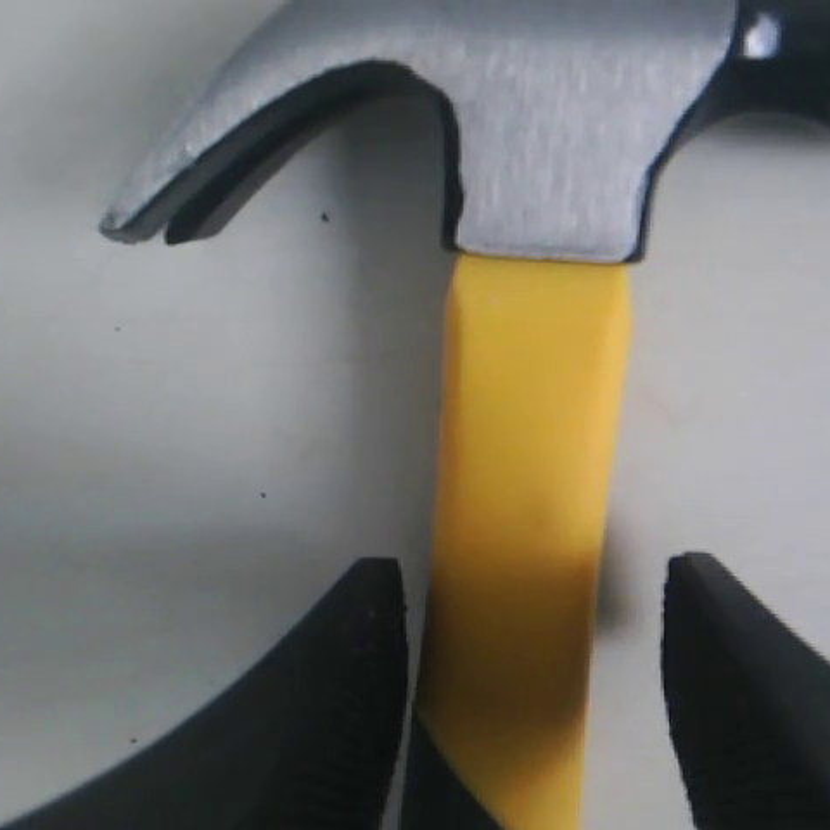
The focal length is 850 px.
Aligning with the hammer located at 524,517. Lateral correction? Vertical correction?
The move is 0.2 cm to the left and 1.9 cm up.
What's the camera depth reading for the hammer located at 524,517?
Approximately 10.9 cm.
